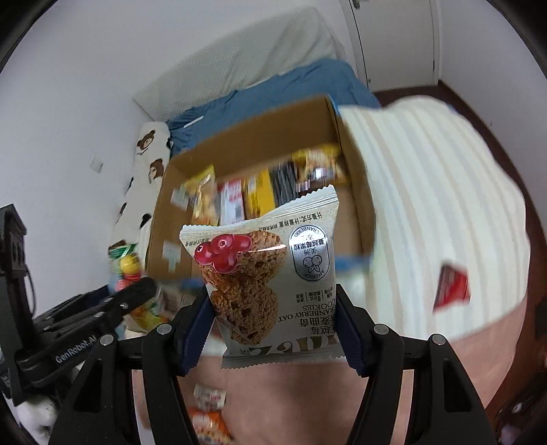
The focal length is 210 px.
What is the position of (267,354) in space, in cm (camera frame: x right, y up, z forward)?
(-0.4, -7.0, 10.5)

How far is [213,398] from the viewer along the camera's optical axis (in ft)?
1.003

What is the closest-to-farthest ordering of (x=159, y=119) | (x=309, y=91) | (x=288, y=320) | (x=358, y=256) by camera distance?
1. (x=288, y=320)
2. (x=358, y=256)
3. (x=309, y=91)
4. (x=159, y=119)

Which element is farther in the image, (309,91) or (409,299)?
(309,91)

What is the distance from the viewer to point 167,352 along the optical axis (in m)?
0.062

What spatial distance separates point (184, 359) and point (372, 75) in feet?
6.054

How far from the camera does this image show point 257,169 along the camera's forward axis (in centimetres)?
44.5

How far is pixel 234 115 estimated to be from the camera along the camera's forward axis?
1076 mm

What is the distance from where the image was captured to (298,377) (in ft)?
0.884

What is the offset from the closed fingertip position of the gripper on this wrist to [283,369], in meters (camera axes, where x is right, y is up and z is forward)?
(0.014, -0.182, 0.155)

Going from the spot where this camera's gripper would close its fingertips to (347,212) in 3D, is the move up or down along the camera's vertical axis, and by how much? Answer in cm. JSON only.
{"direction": "up", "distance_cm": 6.7}

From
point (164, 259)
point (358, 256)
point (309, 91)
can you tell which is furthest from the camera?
point (309, 91)

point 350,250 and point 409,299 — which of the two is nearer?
point 409,299

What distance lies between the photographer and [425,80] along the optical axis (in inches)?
43.15

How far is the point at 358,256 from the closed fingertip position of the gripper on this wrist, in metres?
0.213

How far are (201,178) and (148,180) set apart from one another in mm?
837

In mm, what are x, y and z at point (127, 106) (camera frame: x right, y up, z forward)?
(-1140, 969, 1138)

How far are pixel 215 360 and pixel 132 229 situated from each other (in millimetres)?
817

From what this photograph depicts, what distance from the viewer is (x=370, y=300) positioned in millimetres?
267

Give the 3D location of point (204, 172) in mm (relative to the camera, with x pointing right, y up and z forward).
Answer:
(-146, 124, 417)

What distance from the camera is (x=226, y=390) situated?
30.6 cm

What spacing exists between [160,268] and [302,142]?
36.7 centimetres

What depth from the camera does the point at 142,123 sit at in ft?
4.249

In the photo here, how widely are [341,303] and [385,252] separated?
0.746 feet

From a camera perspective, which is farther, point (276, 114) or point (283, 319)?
point (276, 114)

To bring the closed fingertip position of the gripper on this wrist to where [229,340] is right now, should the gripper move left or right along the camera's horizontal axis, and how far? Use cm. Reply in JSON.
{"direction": "left", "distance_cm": 2.6}

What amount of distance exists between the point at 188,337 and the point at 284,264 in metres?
0.052
